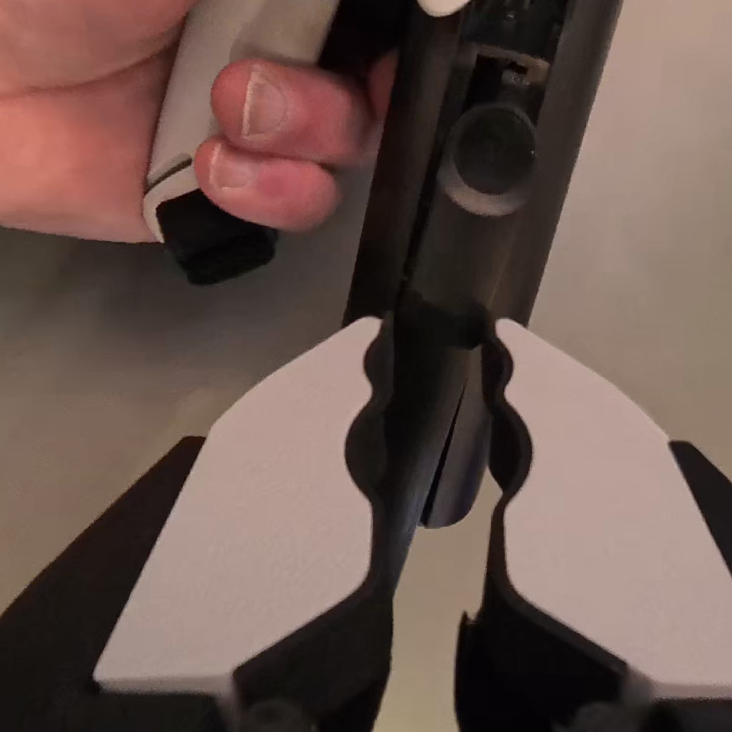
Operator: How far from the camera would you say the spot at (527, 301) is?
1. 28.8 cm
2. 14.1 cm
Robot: 2
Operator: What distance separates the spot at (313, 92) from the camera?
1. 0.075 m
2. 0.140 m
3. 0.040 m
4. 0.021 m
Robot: 2
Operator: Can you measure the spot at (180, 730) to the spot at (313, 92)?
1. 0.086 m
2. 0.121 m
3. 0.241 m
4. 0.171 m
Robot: 2
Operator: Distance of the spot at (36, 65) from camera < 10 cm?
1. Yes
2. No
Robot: 2
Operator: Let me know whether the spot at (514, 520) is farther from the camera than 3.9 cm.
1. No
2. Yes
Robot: 2
